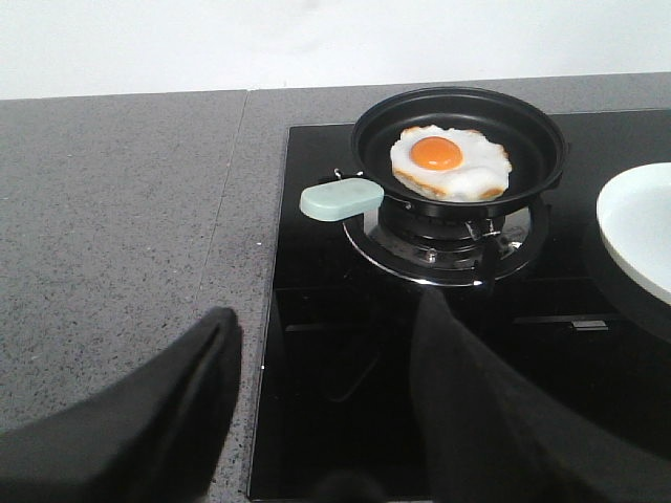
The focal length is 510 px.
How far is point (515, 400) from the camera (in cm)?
8.3
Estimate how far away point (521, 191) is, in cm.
38.3
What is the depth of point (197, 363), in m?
0.093
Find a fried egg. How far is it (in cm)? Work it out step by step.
Position in the image: (453, 165)
Edge pixels: (390, 156), (509, 172)
Size in pixels = √((509 - 390)² + (172 - 156)²) = 120 px
Real size ≈ 9.1 cm
Depth = focal length × real size / size in pixels = 510 × 9.1 / 120 = 38.7 cm
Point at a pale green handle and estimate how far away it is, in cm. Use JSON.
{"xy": [333, 201], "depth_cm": 31.0}
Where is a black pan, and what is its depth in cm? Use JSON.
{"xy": [532, 140], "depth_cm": 41.7}
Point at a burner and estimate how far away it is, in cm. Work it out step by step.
Position in the image: (455, 259)
Edge pixels: (361, 253), (544, 239)
Size in pixels = √((544 - 361)² + (253 - 239)²) = 184 px
Real size ≈ 15.0 cm
Depth = focal length × real size / size in pixels = 510 × 15.0 / 184 = 41.6 cm
